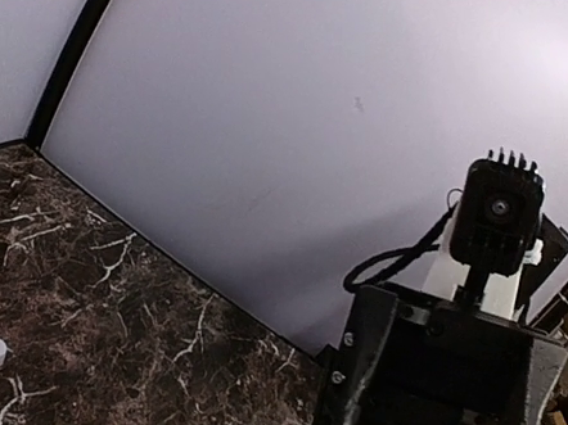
Operator: For this photo, is the surface at (459, 167) or the surface at (404, 397) closer to the camera?
Robot: That's the surface at (404, 397).
Operator: distance the surface at (222, 306) and the surface at (247, 50)
Use centimeters.
Robot: The distance is about 43.0 cm.
Operator: For my depth test, please say which of the surface at (436, 177) and the surface at (99, 411) is the farther object.
Robot: the surface at (436, 177)
